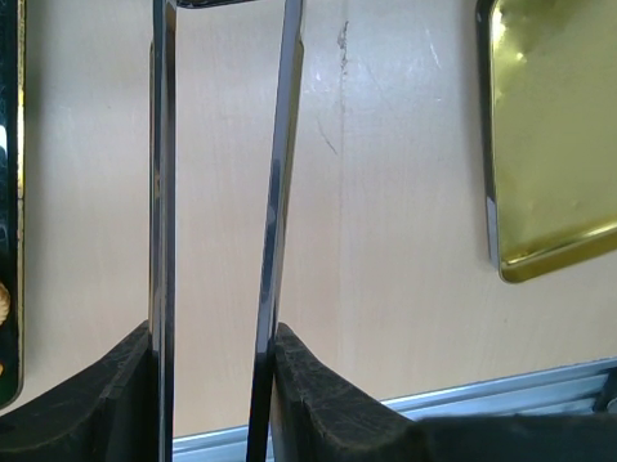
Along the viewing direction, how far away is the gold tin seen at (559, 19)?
22 centimetres
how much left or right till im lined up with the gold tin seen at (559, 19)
Right by 15 centimetres
